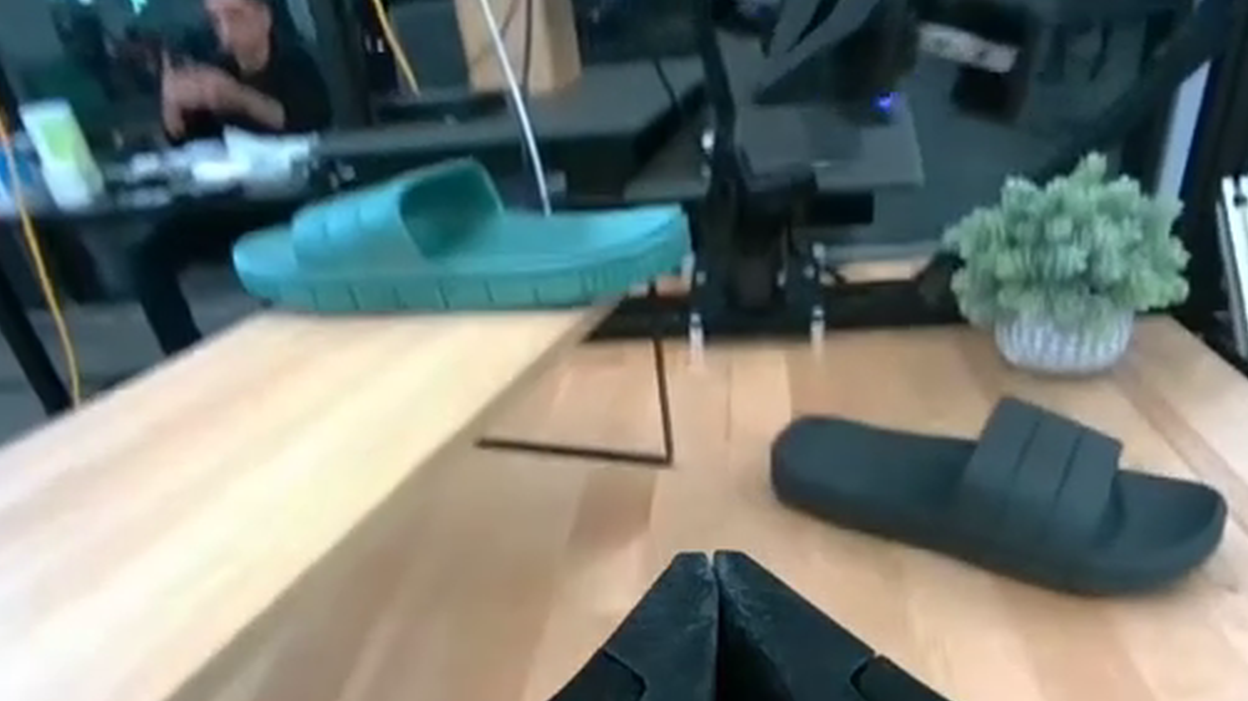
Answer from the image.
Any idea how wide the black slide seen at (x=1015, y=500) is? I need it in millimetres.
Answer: 94
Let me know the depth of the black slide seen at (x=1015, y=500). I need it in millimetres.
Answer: 405
